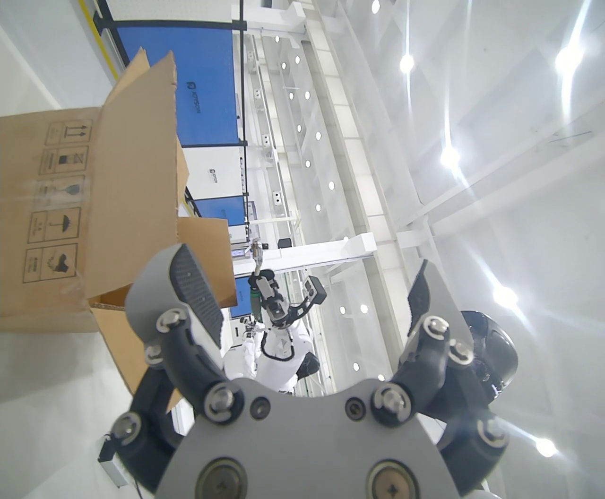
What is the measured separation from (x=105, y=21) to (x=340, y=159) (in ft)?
16.097

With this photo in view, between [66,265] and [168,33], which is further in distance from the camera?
[168,33]

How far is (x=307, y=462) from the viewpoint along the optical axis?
0.164 feet

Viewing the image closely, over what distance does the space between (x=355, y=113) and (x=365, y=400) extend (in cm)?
641.0

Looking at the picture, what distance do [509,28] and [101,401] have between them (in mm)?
5216

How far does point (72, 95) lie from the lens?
1275mm

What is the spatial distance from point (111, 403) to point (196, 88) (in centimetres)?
271.8

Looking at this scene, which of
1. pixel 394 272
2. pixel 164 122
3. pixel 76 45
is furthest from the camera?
pixel 394 272

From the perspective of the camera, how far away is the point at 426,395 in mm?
62

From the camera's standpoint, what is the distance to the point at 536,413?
3.080 meters

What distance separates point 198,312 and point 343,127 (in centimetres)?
607.8

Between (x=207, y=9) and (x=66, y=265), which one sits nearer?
(x=66, y=265)

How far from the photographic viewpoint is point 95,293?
20.0 cm

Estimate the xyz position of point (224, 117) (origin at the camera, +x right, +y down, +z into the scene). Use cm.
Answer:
(-97.7, -151.9, 254.8)

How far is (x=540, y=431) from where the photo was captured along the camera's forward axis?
300.4cm

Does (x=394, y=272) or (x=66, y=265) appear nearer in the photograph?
(x=66, y=265)

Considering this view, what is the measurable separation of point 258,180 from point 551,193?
20.750 ft

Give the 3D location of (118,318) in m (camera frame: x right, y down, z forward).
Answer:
(-0.199, 0.073, 0.227)

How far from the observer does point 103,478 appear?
1015mm

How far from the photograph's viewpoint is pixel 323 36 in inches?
224.30

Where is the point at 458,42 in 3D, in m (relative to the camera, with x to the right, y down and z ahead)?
(2.452, -3.397, 3.396)

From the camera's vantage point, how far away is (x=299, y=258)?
213.90 inches

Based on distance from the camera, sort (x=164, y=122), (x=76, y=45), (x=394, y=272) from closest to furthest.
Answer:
(x=164, y=122) → (x=76, y=45) → (x=394, y=272)
